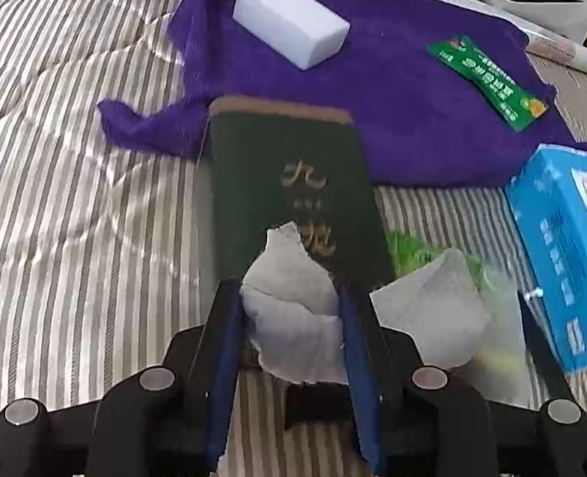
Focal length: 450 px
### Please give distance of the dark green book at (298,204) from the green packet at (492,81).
29.5 cm

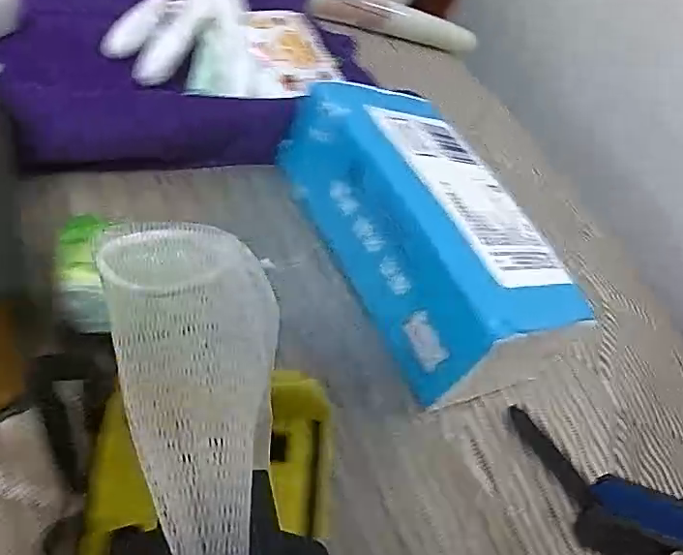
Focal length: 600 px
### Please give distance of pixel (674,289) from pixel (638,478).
40.2 cm

